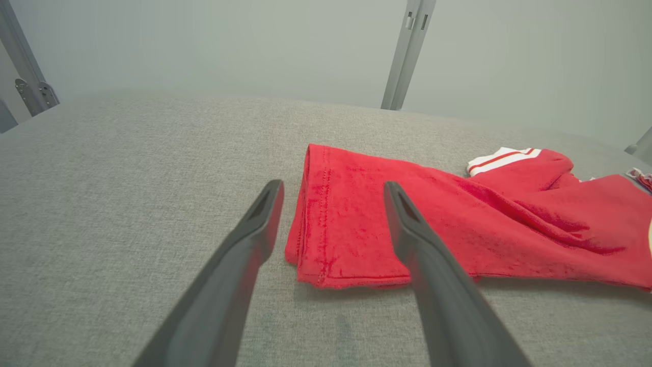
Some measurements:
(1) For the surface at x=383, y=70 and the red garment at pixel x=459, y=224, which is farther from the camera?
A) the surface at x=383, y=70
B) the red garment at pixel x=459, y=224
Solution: A) the surface at x=383, y=70
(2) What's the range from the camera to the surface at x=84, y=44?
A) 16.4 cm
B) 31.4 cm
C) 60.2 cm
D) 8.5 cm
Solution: C) 60.2 cm
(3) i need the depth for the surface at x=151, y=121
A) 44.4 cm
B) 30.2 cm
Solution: B) 30.2 cm
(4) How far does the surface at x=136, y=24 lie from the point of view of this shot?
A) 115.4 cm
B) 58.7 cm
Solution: B) 58.7 cm
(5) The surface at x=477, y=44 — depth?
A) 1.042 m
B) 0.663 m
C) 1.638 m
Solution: B) 0.663 m
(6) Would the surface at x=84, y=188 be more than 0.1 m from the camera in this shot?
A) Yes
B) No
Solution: A) Yes
